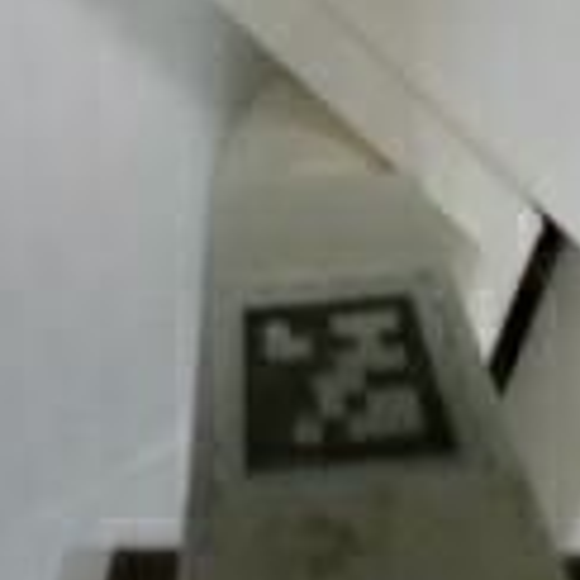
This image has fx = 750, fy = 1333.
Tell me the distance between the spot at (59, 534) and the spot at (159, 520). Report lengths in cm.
1.9 centimetres.
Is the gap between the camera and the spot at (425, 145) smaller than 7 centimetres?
No.
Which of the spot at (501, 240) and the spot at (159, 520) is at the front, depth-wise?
The spot at (501, 240).
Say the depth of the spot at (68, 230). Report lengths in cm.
13.4 centimetres.
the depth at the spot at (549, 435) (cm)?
13.5 centimetres.
